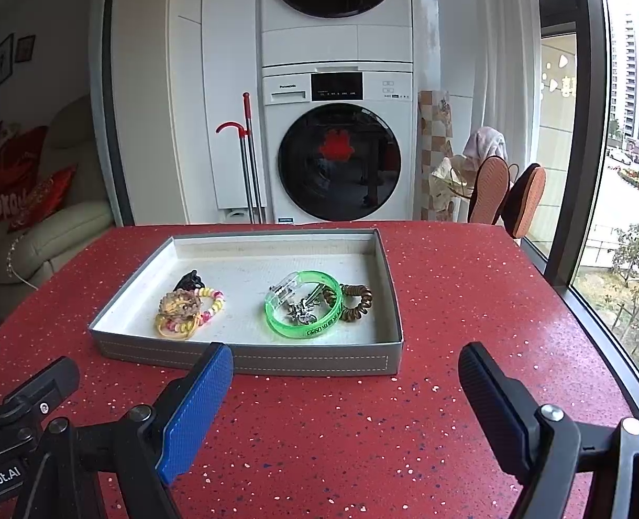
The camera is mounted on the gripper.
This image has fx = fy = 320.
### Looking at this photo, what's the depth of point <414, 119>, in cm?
115.4 cm

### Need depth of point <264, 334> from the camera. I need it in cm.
28.9 cm

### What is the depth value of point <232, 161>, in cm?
131.3 cm

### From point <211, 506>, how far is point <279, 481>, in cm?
4.9 cm

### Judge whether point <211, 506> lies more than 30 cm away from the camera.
Nope

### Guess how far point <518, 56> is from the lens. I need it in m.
0.759 m

